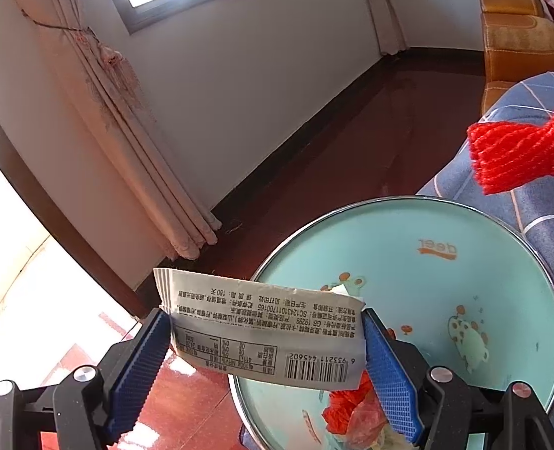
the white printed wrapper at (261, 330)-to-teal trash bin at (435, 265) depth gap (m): 0.157
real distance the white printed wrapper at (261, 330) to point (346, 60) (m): 2.038
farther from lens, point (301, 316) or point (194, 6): point (194, 6)
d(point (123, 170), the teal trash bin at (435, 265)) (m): 0.823
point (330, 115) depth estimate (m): 1.711
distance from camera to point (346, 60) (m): 1.754
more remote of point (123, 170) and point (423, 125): point (423, 125)
